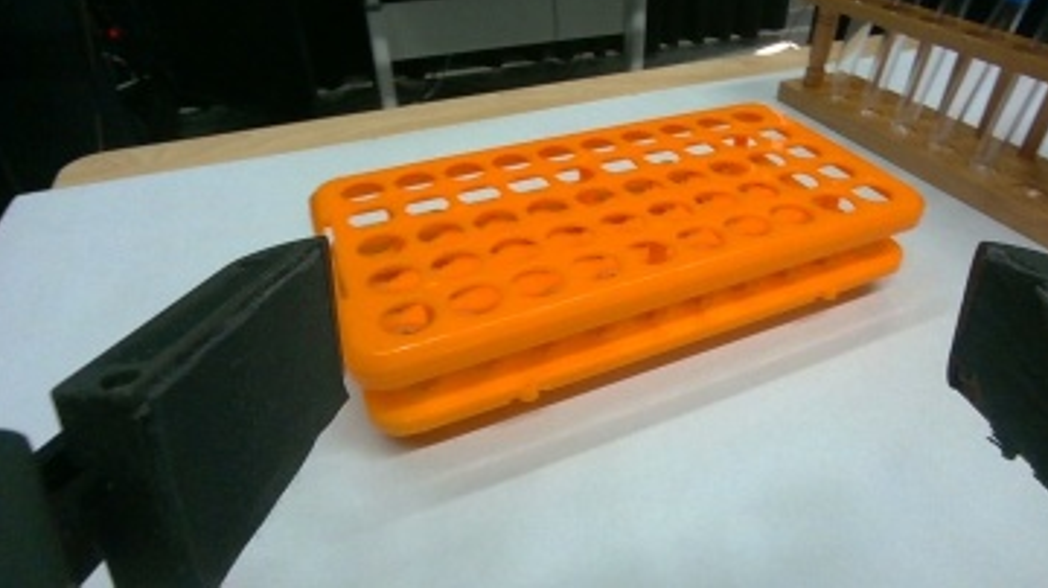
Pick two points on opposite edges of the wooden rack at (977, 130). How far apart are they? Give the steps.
Actual size ≈ 9.1 cm
Opposite edges: (959, 195), (1006, 33)
Size in the image = √((1006 − 959)² + (195 − 33)²) = 169 px
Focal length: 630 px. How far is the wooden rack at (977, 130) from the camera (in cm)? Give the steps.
Depth = focal length × actual size ÷ size in the image = 630 × 9.1 ÷ 169 = 33.9 cm
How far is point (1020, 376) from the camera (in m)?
0.077
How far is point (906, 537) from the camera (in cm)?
19.6
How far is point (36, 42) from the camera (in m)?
1.106
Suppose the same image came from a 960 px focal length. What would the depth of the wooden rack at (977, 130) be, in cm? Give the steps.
Depth = focal length × actual size ÷ size in the image = 960 × 9.1 ÷ 169 = 51.7 cm
